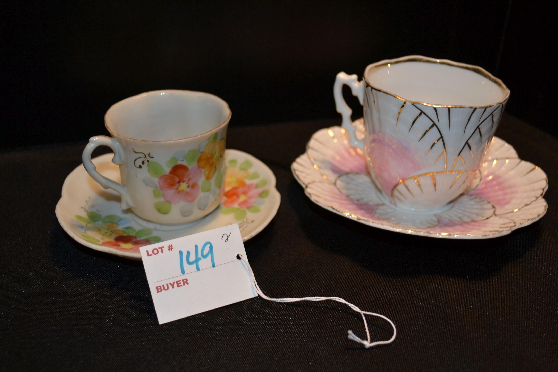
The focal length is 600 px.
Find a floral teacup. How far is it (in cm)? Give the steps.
Location: (166, 154)
Opposite edges: (164, 223), (168, 90)
Apparent size = √((168 − 164)² + (223 − 90)²) = 133 px
Physical size ≈ 6.7 cm
Distance = focal length × physical size ÷ apparent size = 600 × 6.7 ÷ 133 = 30.2 cm
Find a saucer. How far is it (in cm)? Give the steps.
Location: (460, 219)
Opposite edges: (295, 177), (545, 206)
Apparent size = √((545 − 295)² + (206 − 177)²) = 252 px
Physical size ≈ 13.6 cm
Distance = focal length × physical size ÷ apparent size = 600 × 13.6 ÷ 252 = 32.4 cm
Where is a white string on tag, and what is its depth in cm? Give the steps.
Location: (323, 299)
Opposite edges: (236, 256), (394, 339)
Apparent size = √((394 − 236)² + (339 − 256)²) = 178 px
Physical size ≈ 7.8 cm
Distance = focal length × physical size ÷ apparent size = 600 × 7.8 ÷ 178 = 26.3 cm
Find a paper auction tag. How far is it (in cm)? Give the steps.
Location: (197, 273)
Opposite edges: (149, 286), (245, 256)
Apparent size = √((245 − 149)² + (286 − 256)²) = 101 px
Physical size ≈ 4.6 cm
Distance = focal length × physical size ÷ apparent size = 600 × 4.6 ÷ 101 = 27.3 cm
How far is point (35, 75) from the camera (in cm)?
38.0
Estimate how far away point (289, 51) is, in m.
0.42
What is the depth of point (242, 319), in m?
0.27
